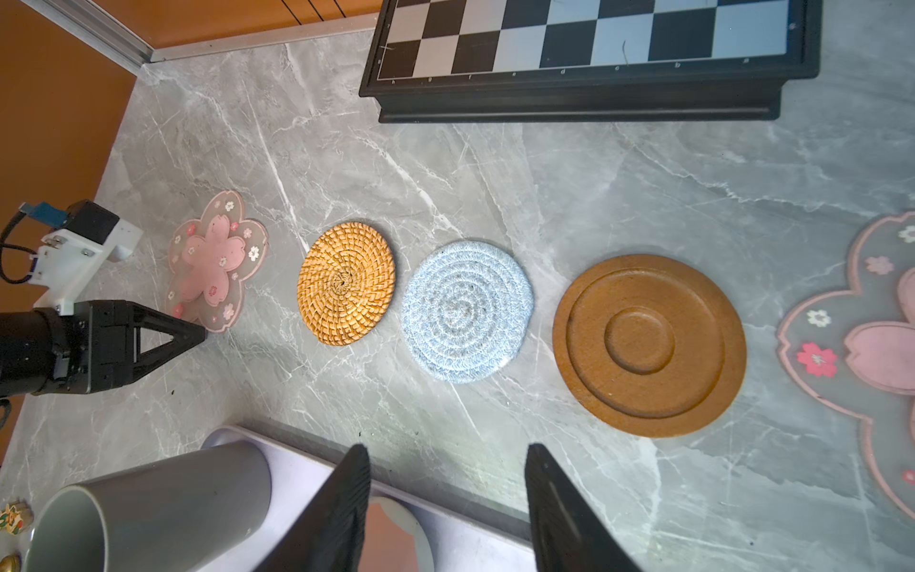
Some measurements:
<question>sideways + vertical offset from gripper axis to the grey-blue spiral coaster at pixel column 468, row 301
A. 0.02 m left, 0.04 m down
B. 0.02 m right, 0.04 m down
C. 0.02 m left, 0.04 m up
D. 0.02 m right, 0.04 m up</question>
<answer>B. 0.02 m right, 0.04 m down</answer>
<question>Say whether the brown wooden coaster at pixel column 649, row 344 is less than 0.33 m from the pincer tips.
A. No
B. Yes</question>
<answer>B. Yes</answer>
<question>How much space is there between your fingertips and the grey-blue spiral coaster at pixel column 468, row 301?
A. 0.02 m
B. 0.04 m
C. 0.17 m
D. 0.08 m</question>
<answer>C. 0.17 m</answer>
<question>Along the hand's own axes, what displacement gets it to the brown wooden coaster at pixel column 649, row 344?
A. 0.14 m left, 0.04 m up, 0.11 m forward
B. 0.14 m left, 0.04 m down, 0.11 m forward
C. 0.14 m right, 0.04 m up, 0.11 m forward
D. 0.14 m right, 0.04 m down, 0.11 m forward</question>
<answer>D. 0.14 m right, 0.04 m down, 0.11 m forward</answer>
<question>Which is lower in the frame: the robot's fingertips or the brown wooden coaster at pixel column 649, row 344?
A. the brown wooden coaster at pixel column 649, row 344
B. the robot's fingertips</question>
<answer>B. the robot's fingertips</answer>
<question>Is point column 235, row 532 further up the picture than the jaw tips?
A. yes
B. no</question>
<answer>B. no</answer>
